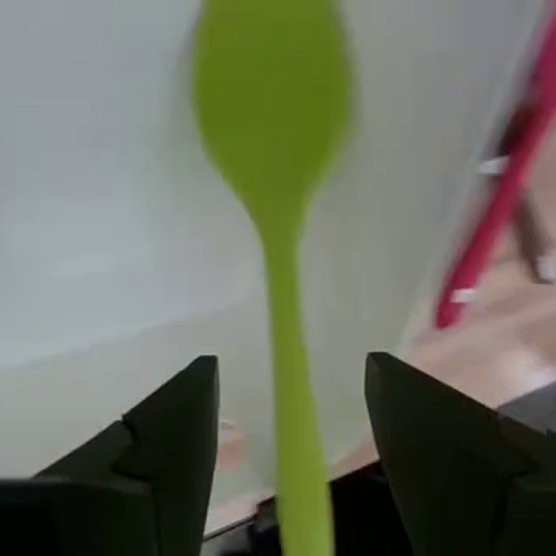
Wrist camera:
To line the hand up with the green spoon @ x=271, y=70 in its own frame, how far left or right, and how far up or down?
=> left: 0.2 cm, then up: 6.3 cm
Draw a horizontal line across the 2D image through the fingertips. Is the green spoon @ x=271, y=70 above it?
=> yes
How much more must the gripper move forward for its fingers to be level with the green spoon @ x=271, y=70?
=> 5.1 cm
